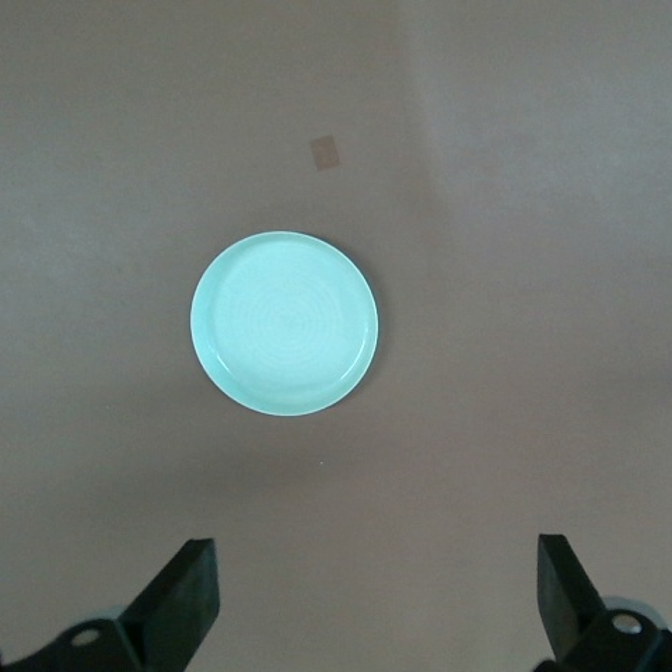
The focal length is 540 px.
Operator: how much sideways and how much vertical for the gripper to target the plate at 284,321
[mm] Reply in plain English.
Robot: For a straight-on approach to the plate at 284,321, shift the end effector 122 millimeters left and 49 millimeters up.
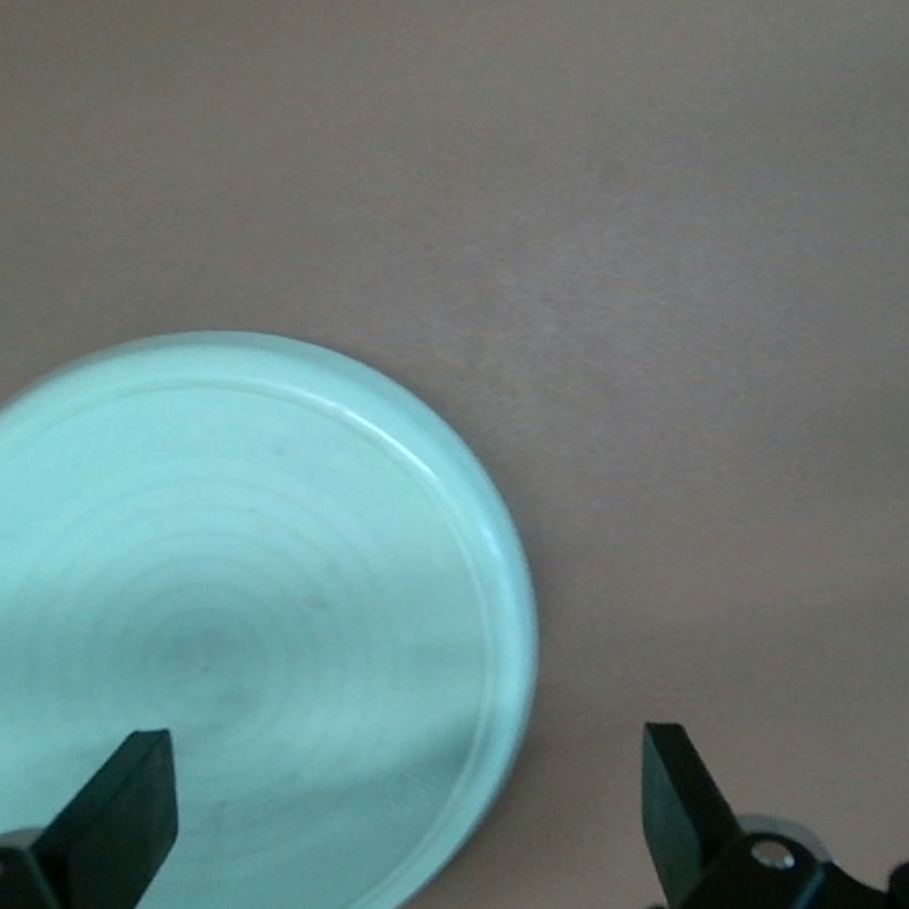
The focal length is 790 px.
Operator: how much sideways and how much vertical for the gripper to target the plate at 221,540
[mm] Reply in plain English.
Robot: For a straight-on approach to the plate at 221,540, shift the end effector 53 millimeters left and 32 millimeters up.
